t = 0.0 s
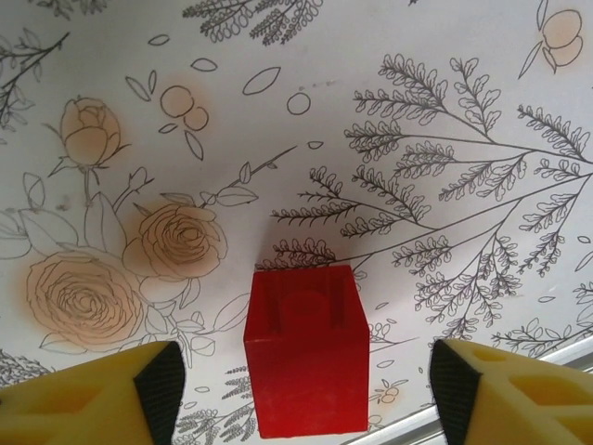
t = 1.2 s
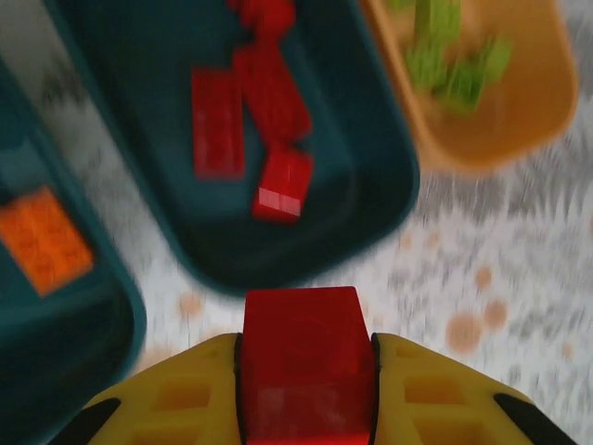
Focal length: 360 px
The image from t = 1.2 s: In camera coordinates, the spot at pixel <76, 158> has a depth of 23.2 cm.
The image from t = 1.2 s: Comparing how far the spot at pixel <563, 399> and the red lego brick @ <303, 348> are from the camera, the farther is the spot at pixel <563, 399>.
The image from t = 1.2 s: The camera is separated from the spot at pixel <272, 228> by 26.9 cm.
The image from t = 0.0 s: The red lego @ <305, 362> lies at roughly 9.2 cm from the camera.
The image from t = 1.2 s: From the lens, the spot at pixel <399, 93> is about 23.8 cm away.
